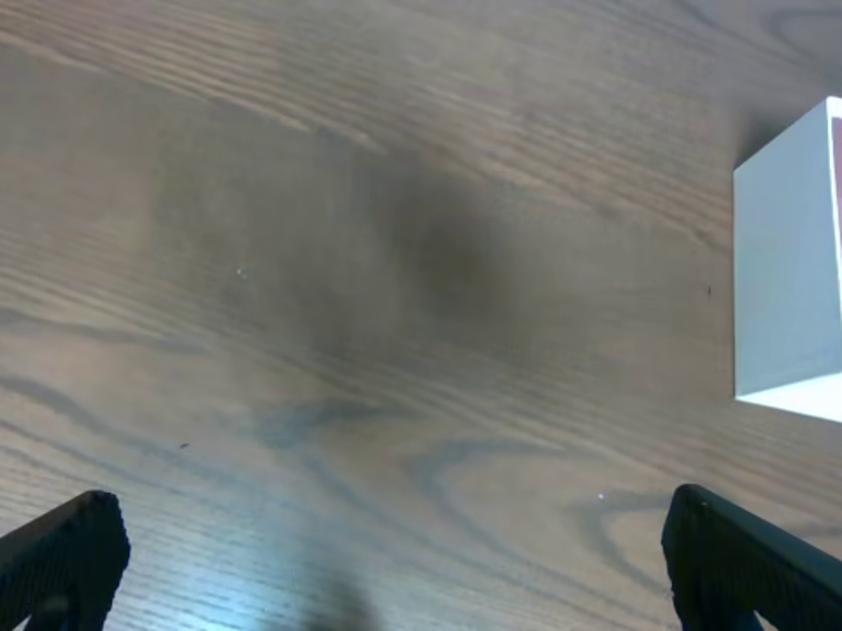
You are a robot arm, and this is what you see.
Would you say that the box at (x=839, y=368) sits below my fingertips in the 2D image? No.
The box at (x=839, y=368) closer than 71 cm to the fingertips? Yes.
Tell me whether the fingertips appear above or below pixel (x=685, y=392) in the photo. Below.
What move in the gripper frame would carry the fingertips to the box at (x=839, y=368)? Right: 25.3 cm; down: 9.2 cm; forward: 19.8 cm.
